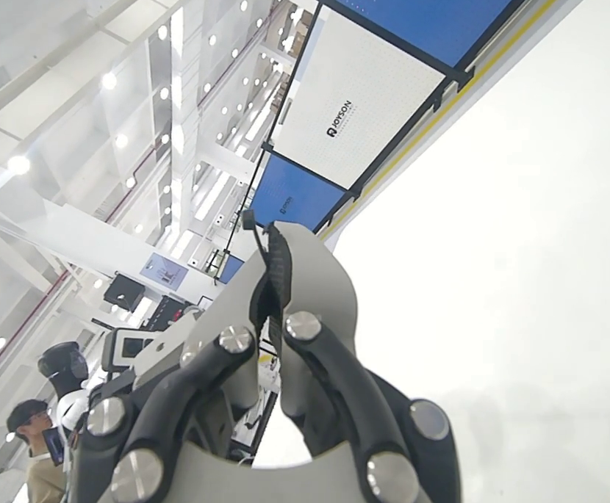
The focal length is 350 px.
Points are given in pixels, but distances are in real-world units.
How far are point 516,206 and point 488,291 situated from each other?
0.079 meters

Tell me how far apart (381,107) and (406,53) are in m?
0.420

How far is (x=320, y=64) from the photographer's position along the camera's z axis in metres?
2.470

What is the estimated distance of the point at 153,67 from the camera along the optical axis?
7.302m

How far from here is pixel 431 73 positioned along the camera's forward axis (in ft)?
7.646

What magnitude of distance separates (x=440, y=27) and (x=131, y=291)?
5678 mm

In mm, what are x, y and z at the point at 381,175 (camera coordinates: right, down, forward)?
(674, -666, 2942)

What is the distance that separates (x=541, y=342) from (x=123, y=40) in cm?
777.5

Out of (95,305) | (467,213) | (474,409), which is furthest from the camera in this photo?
(95,305)

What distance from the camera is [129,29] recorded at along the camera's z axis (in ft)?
19.646

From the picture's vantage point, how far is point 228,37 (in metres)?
8.261

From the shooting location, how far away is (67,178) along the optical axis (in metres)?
6.219

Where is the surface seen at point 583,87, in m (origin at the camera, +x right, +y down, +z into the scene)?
(0.226, -0.134, 0.288)

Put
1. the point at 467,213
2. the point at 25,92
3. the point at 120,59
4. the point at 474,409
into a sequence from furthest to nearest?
the point at 120,59
the point at 25,92
the point at 467,213
the point at 474,409

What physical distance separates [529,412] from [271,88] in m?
9.311

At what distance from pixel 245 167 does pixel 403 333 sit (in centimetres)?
818.8

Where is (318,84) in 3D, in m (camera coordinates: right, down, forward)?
(0.115, -1.305, 2.598)

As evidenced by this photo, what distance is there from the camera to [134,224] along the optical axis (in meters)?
7.643

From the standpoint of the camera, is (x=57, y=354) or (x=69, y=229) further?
(x=69, y=229)

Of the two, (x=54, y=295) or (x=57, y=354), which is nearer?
(x=57, y=354)

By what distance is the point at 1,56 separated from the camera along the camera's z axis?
5021 mm

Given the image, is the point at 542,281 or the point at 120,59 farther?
the point at 120,59

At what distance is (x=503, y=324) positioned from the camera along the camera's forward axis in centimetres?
24.7
